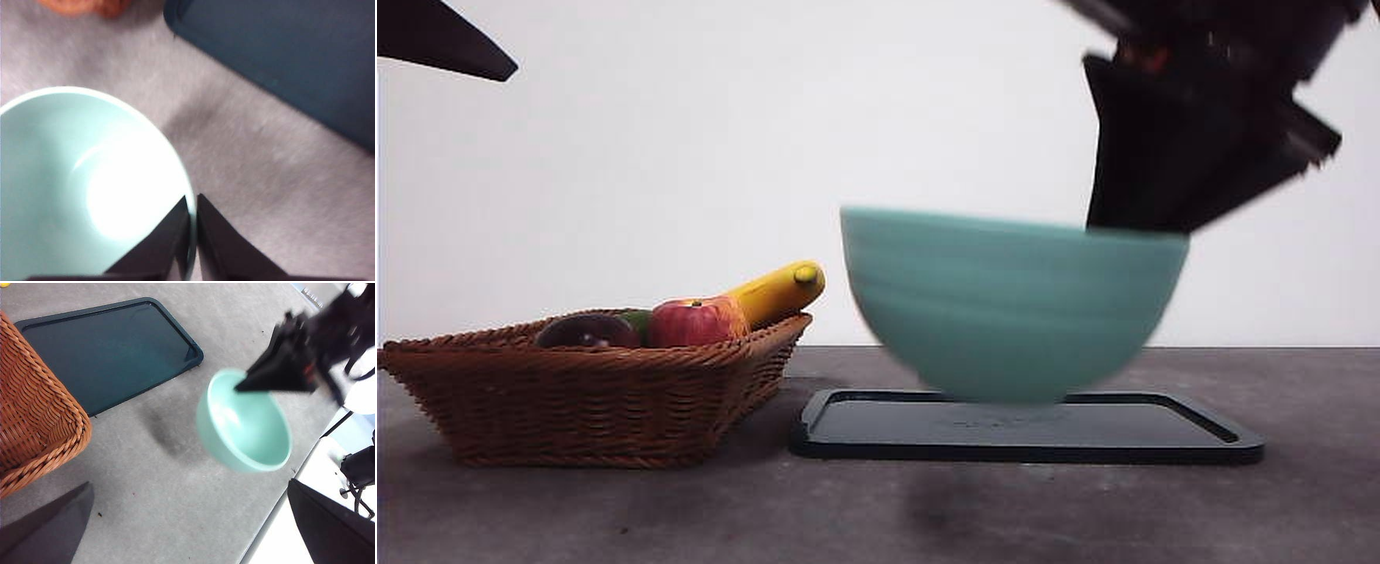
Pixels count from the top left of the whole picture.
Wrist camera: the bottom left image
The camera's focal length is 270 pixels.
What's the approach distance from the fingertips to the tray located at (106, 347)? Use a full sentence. Looking down the gripper's axis, the fingertips are behind the tray located at (106, 347) by 31.3 cm.
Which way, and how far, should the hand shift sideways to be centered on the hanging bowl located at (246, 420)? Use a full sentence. The left/right displacement of the hanging bowl located at (246, 420) relative to the tool tip is 7.5 cm right.
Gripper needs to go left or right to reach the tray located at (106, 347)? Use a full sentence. In the photo, the tray located at (106, 347) is found to the left of the gripper.
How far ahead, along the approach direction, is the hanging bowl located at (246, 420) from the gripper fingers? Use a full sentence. For the fingertips to be even with the hanging bowl located at (246, 420), the arm must advance 24.4 cm.
